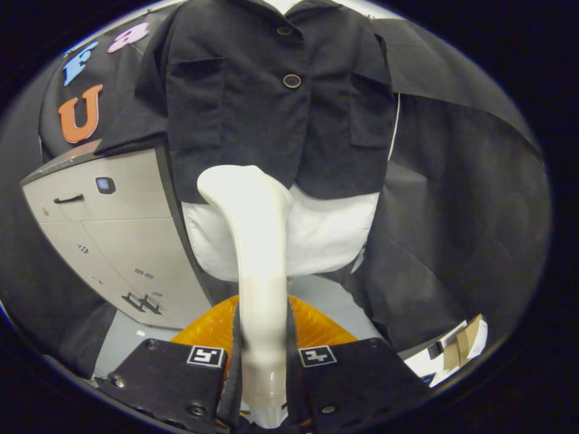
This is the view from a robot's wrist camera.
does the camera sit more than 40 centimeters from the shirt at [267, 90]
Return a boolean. false
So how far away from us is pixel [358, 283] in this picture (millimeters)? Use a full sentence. The range from the camera to pixel [358, 283] is 1254 millimeters.
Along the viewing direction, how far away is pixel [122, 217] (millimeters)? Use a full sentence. The estimated depth of pixel [122, 217] from the camera is 268 millimeters.
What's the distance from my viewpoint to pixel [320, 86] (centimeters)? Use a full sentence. The distance from the camera to pixel [320, 86] is 21.3 centimeters.
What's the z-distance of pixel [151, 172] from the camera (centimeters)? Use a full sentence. Along the camera's viewing axis, pixel [151, 172] is 23.8 centimeters out.
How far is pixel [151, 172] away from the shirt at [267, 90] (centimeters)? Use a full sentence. The segment joining pixel [151, 172] and the shirt at [267, 90] has a length of 22.0 centimeters.
